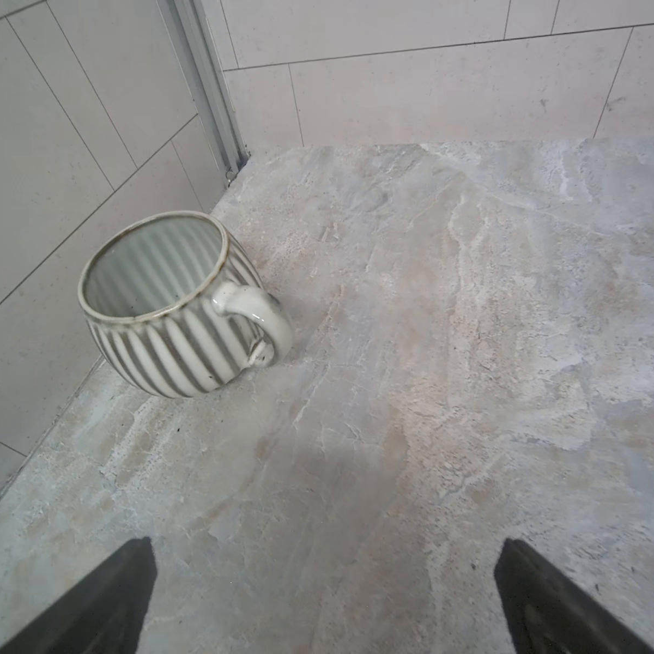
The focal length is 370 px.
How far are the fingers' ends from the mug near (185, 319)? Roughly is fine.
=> ~13 centimeters.
